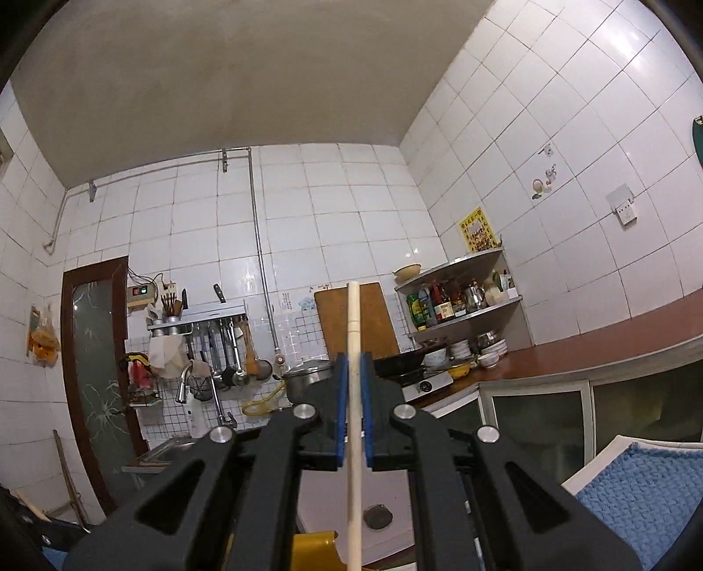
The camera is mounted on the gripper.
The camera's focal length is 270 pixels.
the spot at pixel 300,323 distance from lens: 1.51 m
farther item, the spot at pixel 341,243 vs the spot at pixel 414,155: the spot at pixel 414,155
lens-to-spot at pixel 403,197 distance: 2.07 m
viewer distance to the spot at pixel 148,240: 1.37 m
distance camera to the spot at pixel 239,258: 1.52 m
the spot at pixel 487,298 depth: 1.42 m
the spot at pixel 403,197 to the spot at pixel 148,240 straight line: 1.92 m
